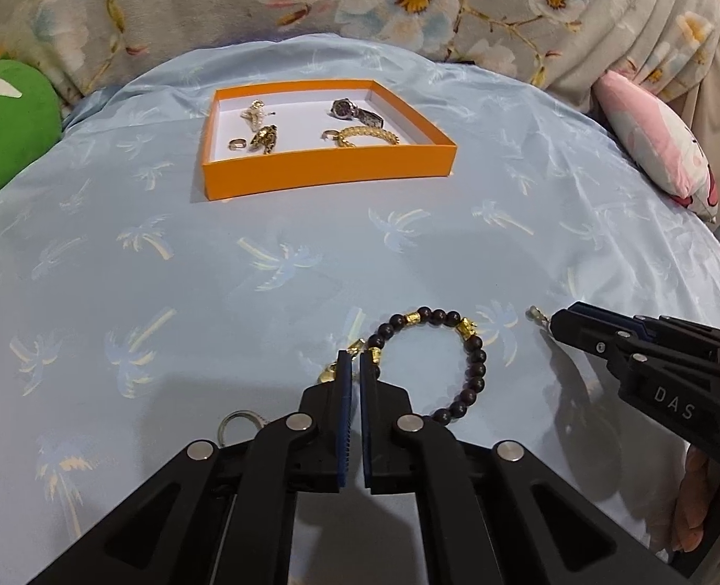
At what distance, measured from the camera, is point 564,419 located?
13.3cm

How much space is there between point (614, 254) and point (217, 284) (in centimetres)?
32.5

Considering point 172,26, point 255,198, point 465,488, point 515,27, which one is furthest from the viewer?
point 515,27

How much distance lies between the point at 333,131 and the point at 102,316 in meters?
0.266

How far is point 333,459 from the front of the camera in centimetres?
7.1

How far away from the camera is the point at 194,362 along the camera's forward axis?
0.439ft

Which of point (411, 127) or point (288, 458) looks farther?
point (411, 127)

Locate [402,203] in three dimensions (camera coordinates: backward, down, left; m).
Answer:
(-0.233, -0.066, -0.032)

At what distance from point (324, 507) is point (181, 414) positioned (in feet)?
0.233

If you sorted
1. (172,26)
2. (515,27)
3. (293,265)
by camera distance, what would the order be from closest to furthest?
(293,265), (172,26), (515,27)

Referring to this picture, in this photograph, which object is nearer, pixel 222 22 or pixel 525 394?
pixel 525 394

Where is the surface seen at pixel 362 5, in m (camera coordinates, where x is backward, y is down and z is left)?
(-0.362, -0.458, -0.006)

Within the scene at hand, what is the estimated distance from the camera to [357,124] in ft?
1.066

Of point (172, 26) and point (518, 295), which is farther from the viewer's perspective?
point (172, 26)

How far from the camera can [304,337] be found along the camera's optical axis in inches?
5.96

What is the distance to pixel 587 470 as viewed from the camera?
0.372ft

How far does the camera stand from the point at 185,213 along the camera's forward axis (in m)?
0.202

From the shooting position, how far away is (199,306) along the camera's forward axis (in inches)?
6.06

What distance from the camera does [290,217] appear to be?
209 millimetres

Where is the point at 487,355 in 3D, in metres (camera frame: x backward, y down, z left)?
(-0.156, 0.033, -0.066)

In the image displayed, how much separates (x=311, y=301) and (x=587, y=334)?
0.486 ft

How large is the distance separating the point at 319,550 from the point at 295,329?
0.335 feet

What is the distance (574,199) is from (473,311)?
0.750 feet
